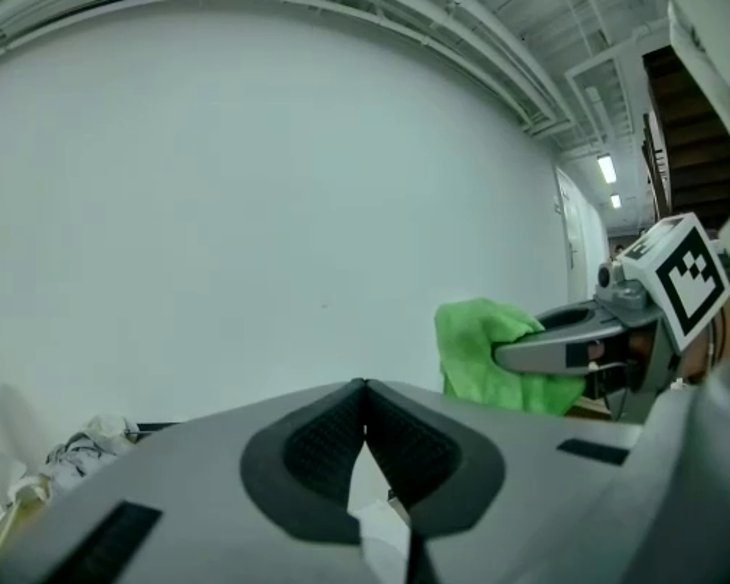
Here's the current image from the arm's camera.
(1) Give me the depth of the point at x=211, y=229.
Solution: 55.3 cm
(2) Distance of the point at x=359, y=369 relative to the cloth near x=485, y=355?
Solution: 66.1 cm
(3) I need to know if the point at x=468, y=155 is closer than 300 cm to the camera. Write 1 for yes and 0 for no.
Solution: 1
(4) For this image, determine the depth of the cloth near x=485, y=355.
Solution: 16.9 cm
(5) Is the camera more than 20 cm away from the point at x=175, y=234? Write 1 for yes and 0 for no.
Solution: 1
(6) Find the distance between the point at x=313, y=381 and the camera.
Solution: 70.3 cm
